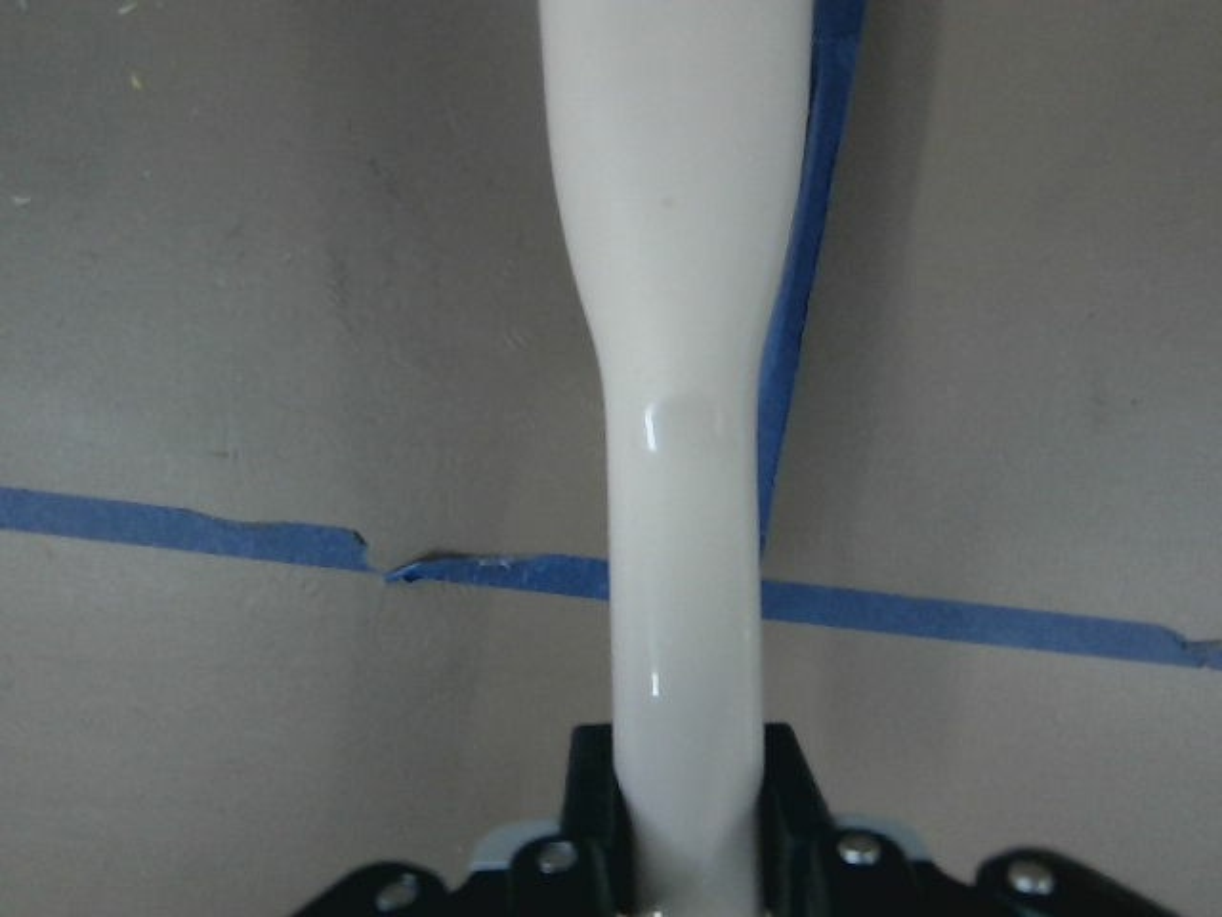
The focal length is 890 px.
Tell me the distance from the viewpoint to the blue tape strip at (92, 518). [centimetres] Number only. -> 19.5
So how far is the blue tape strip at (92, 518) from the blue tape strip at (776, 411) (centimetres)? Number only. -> 15.2
